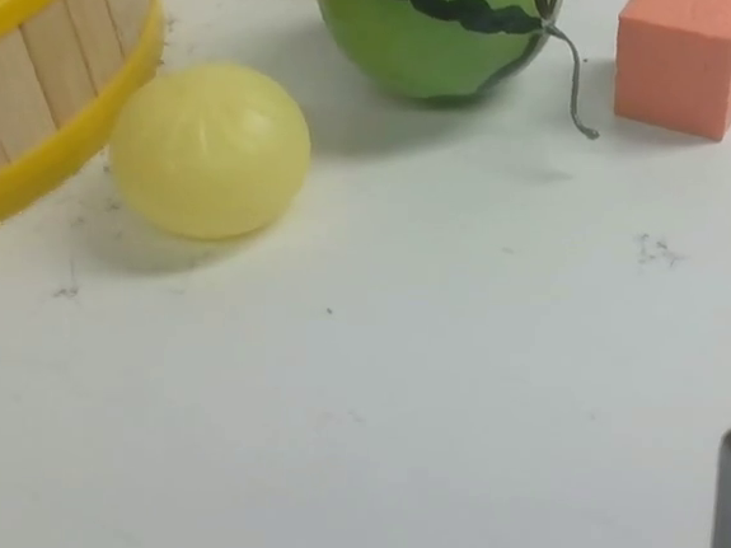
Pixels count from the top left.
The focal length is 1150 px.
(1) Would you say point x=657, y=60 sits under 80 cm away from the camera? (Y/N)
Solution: Y
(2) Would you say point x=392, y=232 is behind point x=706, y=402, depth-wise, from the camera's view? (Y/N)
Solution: Y
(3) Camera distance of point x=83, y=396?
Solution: 31.9 cm
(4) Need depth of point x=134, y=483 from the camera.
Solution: 29.8 cm
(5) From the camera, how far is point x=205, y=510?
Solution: 29.0 cm
